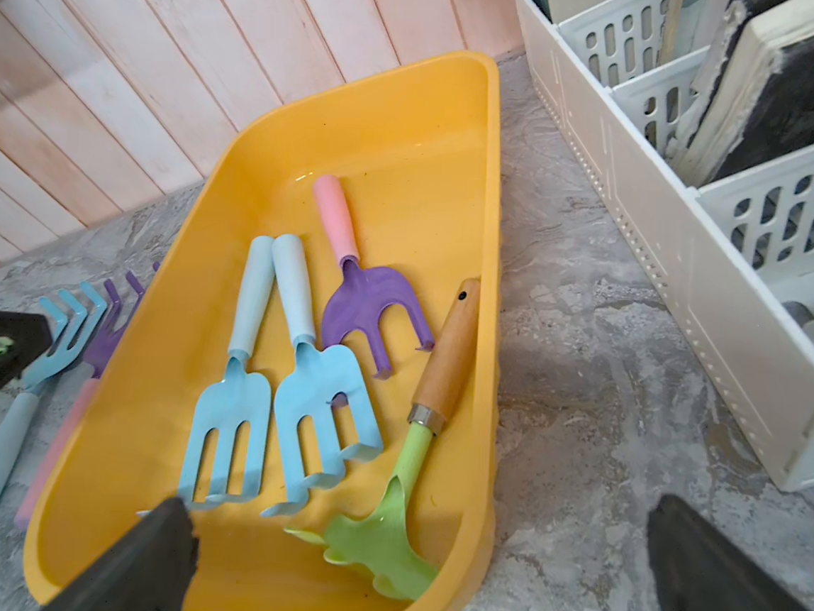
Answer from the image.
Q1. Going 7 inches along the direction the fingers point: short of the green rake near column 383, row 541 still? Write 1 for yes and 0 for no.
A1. 0

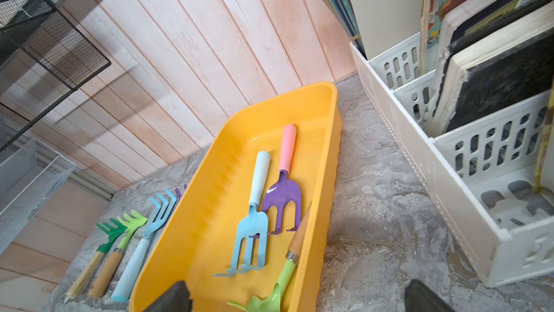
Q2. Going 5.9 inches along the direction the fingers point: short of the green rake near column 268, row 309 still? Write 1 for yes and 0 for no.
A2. 0

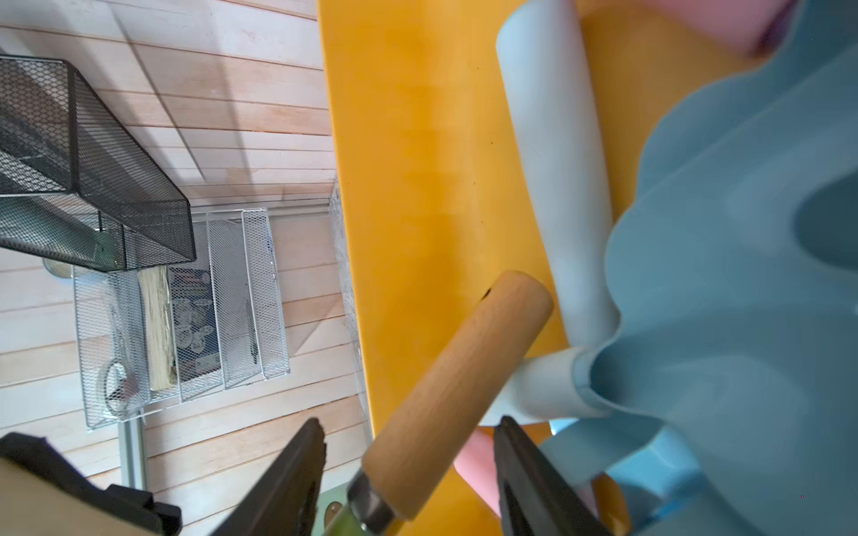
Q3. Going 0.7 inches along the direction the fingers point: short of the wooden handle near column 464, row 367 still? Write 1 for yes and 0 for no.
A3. 0

